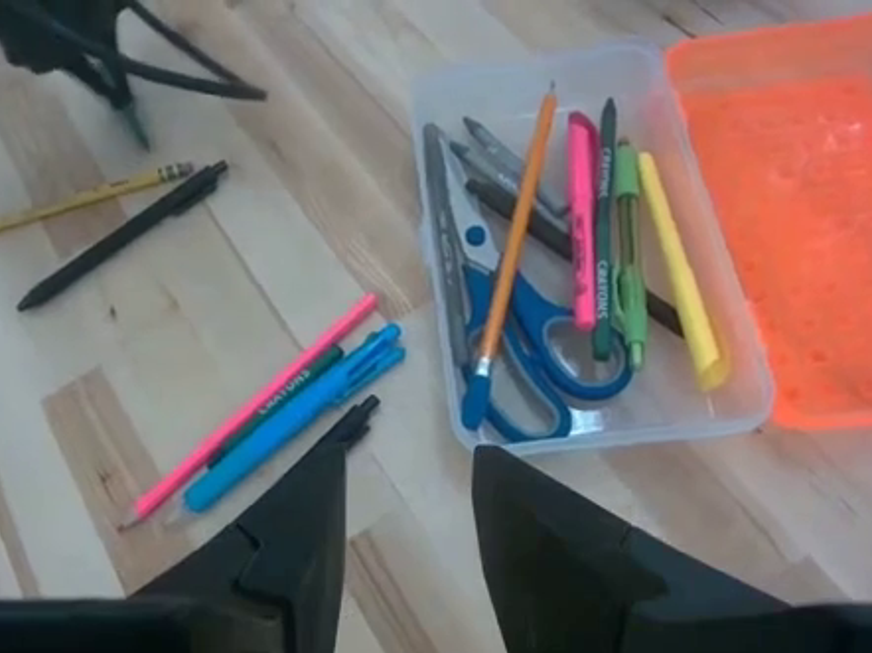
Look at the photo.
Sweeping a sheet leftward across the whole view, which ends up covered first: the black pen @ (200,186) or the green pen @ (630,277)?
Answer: The green pen.
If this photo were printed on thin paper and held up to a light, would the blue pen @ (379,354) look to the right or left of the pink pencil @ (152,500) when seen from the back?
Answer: Left.
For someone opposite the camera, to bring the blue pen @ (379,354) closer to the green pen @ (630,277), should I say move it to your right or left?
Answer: Left.
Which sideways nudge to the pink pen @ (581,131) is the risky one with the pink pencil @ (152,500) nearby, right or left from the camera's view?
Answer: Left.
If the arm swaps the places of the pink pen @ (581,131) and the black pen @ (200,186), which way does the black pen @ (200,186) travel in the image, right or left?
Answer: Right.
